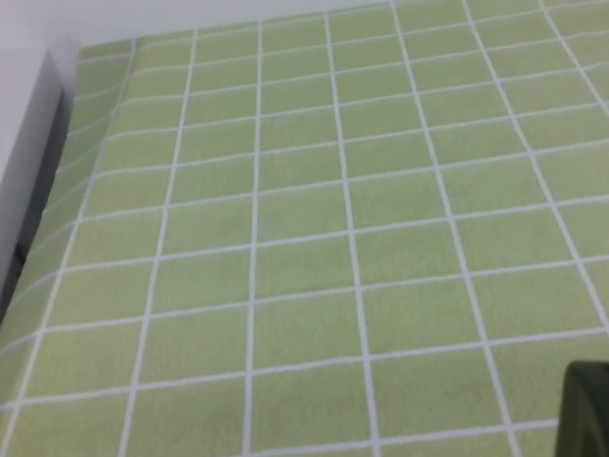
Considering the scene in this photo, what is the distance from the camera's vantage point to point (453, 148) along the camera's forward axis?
46.1 cm

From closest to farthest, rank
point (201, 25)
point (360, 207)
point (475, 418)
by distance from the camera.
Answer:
point (475, 418), point (360, 207), point (201, 25)

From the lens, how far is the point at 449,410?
0.31m

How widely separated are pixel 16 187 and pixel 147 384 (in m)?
0.25

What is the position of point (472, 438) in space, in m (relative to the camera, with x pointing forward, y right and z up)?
(0.303, 0.064, -0.080)

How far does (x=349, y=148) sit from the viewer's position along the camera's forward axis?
478mm

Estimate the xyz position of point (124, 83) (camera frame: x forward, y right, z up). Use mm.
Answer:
(596, -135, 109)

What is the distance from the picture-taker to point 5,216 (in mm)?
517

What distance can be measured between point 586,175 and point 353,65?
0.20m

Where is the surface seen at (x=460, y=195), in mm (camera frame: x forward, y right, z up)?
(424, 84, 18)

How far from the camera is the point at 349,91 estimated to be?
0.53m

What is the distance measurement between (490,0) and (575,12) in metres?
0.07

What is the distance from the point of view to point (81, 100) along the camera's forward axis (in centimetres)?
59.8

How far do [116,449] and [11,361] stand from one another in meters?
0.09

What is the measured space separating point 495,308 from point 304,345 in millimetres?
87

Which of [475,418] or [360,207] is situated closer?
[475,418]

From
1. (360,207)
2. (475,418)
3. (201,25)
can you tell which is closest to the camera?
(475,418)

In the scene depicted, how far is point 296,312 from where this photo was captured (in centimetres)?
37.2

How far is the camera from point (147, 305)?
392mm

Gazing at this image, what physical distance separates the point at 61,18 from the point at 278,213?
12.62 inches

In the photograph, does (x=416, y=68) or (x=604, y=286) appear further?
(x=416, y=68)

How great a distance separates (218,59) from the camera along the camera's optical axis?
602 mm
